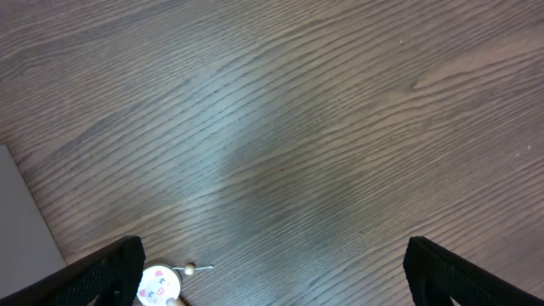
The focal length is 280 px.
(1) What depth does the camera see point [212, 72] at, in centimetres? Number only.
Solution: 31.9
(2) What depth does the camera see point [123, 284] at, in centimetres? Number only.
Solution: 8.4
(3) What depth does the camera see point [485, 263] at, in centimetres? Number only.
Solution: 36.6
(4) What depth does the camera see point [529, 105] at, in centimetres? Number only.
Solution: 36.2
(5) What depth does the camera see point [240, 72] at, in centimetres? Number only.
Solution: 32.2
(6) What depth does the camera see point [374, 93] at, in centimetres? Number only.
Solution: 34.0
